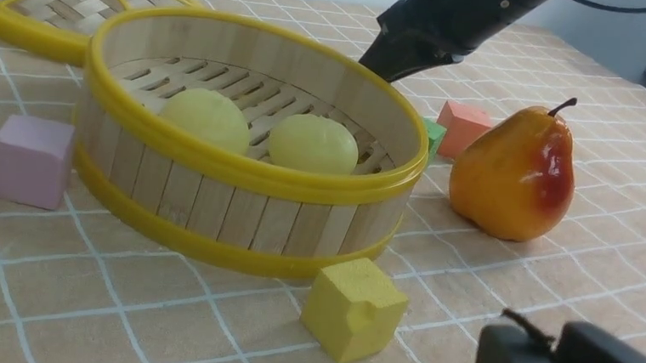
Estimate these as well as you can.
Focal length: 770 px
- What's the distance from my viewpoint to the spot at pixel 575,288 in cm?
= 53.6
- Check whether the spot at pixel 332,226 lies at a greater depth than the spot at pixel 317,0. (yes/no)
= no
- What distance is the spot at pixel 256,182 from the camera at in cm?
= 39.0
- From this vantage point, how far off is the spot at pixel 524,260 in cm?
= 54.2
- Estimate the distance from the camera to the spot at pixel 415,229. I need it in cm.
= 52.5
